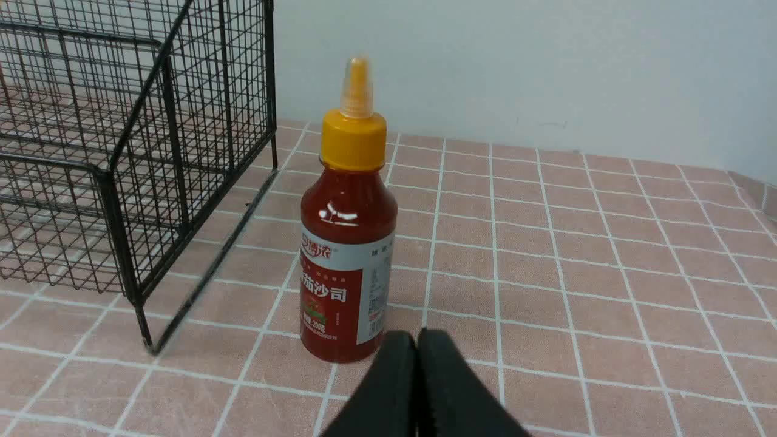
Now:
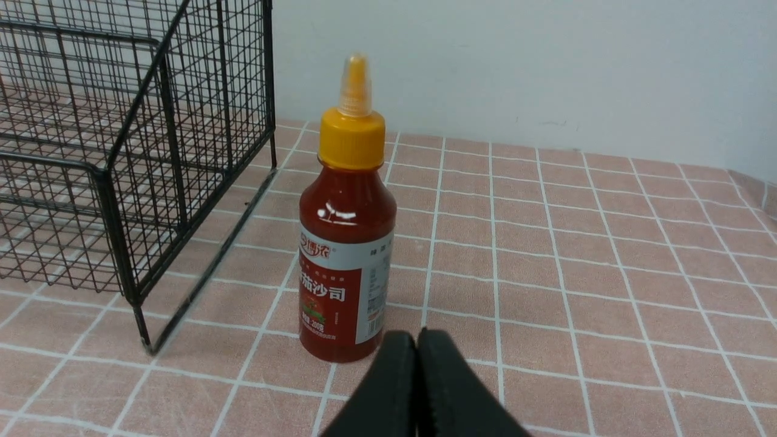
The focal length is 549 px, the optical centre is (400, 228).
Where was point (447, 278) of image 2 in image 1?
[447, 279]
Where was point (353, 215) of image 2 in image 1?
[354, 216]
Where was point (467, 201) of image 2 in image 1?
[468, 202]
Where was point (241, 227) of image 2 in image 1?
[243, 228]
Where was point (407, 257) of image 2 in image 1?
[408, 257]
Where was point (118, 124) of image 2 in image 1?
[119, 124]
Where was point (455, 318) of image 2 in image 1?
[456, 319]
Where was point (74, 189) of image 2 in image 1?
[76, 190]
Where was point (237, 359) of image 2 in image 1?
[238, 359]
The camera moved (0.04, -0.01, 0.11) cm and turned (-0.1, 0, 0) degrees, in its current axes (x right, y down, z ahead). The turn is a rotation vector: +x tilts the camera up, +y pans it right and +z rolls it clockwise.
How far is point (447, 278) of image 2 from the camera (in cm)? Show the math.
Same point in image 1: (447, 279)
Lens distortion: small
Corrected for the turn = (447, 279) rotated by (0.1, 0, 0) degrees = (447, 278)
Shift in x = 447 - 447 = 0 px, too small to triangulate
Depth ≈ 40.3 cm
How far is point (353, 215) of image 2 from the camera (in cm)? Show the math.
Same point in image 1: (354, 216)
Lens distortion: small
Corrected for the turn = (354, 216) rotated by (0.1, 0, 0) degrees = (354, 215)
Shift in x = 354 - 353 = 1 px, too small to triangulate
Depth ≈ 26.7 cm
